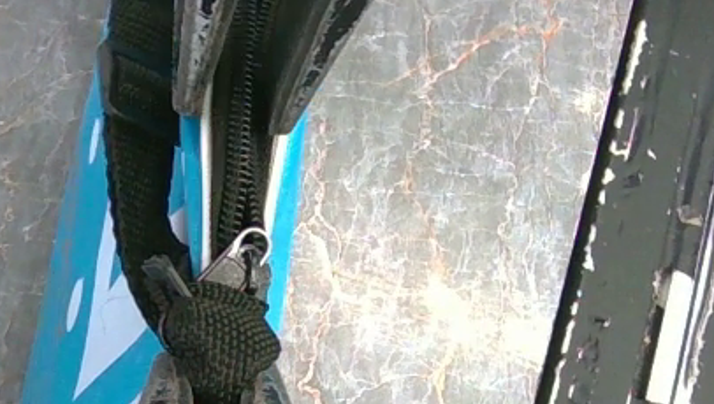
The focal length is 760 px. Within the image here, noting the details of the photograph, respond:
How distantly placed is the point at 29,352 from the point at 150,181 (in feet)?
0.746

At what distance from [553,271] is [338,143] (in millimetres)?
127

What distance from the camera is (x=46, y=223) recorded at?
0.346 m

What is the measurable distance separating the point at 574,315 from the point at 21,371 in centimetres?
27.1

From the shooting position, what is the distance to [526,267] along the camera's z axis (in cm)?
40.1

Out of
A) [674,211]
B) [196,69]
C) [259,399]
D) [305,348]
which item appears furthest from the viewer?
[674,211]

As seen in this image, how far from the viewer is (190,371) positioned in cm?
11.7

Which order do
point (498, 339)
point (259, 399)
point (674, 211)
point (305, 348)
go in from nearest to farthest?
point (259, 399), point (305, 348), point (498, 339), point (674, 211)

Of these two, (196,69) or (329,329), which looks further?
(329,329)

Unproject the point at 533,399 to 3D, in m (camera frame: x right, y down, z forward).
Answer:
(0.085, 0.097, 0.383)

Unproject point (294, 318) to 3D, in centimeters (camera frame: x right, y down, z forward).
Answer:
(-3.0, 5.6, 36.4)

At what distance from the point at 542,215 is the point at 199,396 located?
1.052 ft

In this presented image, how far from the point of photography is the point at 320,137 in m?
0.392

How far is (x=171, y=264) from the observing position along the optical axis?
0.423 feet

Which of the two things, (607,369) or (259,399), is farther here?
(607,369)

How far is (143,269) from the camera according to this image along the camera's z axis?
0.132 m

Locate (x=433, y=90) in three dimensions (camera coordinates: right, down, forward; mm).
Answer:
(38, -57, 415)

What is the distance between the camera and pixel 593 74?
1.449 ft

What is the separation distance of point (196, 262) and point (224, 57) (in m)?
0.038

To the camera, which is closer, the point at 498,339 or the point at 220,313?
the point at 220,313

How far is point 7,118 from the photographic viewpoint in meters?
0.354

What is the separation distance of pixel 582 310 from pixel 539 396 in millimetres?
50

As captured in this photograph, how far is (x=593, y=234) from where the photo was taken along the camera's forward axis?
0.415m
